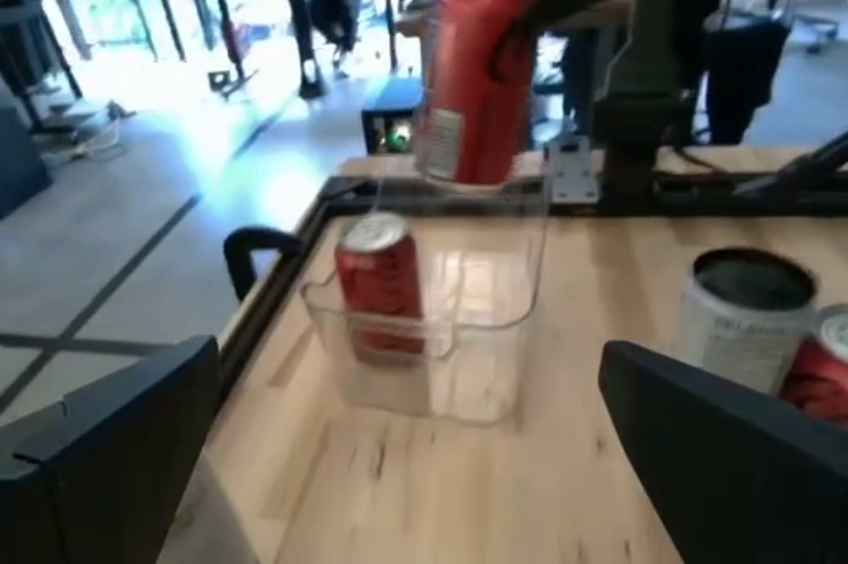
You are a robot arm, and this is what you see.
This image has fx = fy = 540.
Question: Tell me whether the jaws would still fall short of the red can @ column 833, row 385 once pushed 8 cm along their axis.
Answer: yes

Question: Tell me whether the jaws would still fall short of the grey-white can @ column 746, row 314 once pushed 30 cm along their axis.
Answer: no

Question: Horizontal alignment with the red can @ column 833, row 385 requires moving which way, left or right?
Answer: right

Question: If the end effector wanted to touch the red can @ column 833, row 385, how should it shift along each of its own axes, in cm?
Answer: right 22.5 cm, down 8.8 cm, forward 13.5 cm

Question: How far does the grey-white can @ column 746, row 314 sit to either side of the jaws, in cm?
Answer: right 17.4 cm

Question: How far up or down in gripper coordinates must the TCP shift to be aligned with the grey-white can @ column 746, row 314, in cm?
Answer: down 5.1 cm

